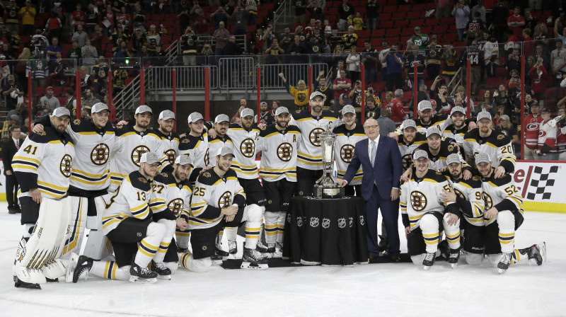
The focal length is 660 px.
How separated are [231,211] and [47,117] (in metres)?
1.89

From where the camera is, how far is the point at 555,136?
32.2ft

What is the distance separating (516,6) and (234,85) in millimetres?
6800

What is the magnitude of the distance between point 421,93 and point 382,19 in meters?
6.68

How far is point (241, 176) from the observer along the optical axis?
7031 millimetres

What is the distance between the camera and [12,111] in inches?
465

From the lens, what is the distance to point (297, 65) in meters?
11.0

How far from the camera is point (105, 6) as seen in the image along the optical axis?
59.3 ft

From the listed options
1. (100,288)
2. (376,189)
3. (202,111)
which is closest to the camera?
(100,288)

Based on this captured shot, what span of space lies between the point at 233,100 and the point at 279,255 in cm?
458

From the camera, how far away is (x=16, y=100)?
11852mm

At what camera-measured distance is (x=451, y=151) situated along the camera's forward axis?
677 centimetres

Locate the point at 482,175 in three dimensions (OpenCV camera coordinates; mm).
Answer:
(1969, 164, 6520)

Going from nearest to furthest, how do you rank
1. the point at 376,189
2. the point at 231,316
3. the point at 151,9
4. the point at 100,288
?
the point at 231,316
the point at 100,288
the point at 376,189
the point at 151,9

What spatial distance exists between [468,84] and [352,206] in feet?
15.1

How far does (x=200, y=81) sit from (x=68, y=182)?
5.81 m

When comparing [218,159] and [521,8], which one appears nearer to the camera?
[218,159]

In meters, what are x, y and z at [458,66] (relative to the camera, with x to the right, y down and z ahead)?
(2.73, -1.43, 10.25)

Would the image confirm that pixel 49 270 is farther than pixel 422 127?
No

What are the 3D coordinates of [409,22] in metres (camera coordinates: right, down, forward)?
(3.09, -3.31, 16.12)

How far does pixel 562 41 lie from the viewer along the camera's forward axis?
9.77 m

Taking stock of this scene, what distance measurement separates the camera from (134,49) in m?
16.0

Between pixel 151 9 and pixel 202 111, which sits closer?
pixel 202 111
